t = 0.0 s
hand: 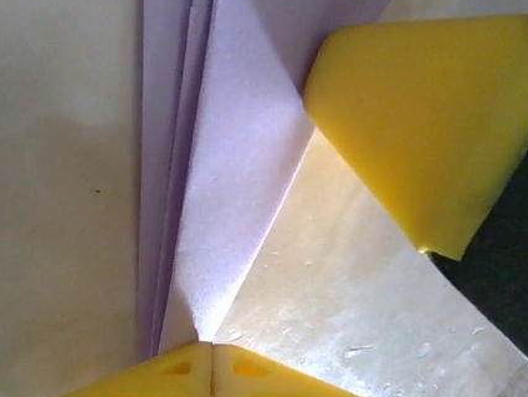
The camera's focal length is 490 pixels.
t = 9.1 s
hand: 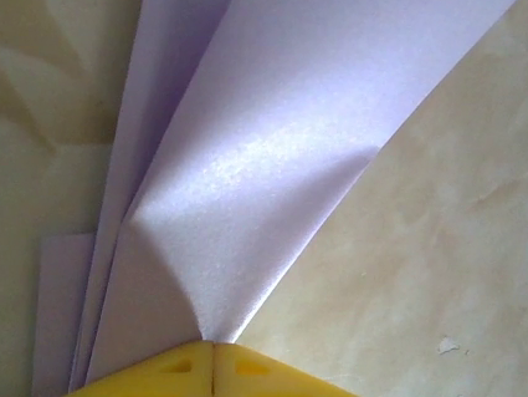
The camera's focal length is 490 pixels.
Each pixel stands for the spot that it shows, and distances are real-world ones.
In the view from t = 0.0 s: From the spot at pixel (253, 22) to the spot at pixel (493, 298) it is 0.05 m.
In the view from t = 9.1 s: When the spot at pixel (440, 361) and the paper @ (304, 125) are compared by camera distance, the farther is the spot at pixel (440, 361).
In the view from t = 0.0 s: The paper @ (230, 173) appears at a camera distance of 0.08 m.
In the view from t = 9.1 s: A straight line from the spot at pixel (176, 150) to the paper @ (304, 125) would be 0.03 m long.
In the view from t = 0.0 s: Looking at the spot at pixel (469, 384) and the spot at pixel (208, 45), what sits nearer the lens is the spot at pixel (208, 45).
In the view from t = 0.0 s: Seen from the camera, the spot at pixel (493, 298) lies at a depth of 0.06 m.
